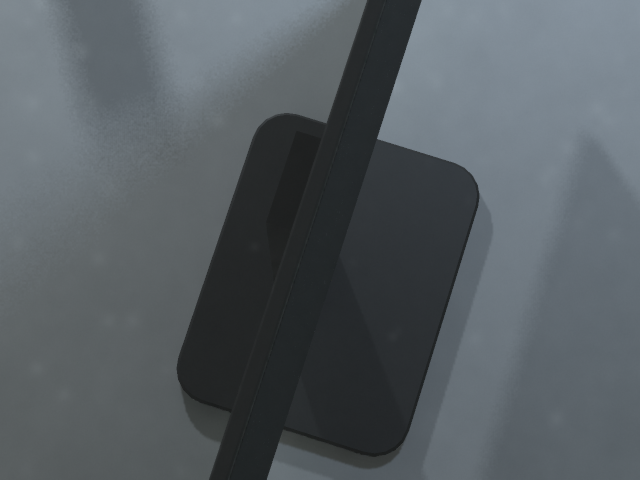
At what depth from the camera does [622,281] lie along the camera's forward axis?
120.7 centimetres

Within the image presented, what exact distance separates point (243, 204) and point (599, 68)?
28.1 centimetres

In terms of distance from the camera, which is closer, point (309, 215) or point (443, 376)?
point (309, 215)

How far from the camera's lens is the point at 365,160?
3.531 feet

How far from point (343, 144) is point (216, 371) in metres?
0.401

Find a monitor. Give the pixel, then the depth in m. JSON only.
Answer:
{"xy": [369, 281], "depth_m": 1.196}

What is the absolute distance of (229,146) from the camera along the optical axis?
1.226 m

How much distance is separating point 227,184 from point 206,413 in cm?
16.6

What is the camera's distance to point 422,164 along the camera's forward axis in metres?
1.213

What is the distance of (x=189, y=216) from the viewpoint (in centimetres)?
121.5

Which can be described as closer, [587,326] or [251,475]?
[251,475]

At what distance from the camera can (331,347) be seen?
1186mm

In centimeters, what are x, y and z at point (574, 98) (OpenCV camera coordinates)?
(18.6, -10.4, 123.4)

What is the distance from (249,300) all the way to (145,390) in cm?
9.7

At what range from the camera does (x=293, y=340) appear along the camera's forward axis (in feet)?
2.982

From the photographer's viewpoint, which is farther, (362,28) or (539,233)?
(539,233)

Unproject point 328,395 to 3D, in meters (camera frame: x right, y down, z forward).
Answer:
(0.006, 0.109, 1.179)

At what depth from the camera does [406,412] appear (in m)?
1.177
